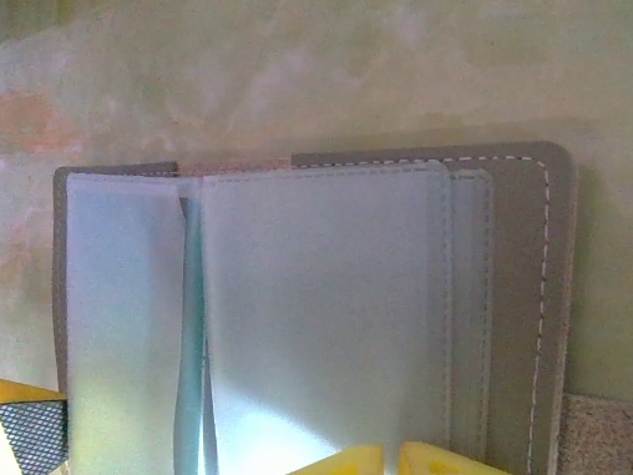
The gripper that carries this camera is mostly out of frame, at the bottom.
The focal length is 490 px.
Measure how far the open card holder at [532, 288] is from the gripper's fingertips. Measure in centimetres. ~4.3 centimetres
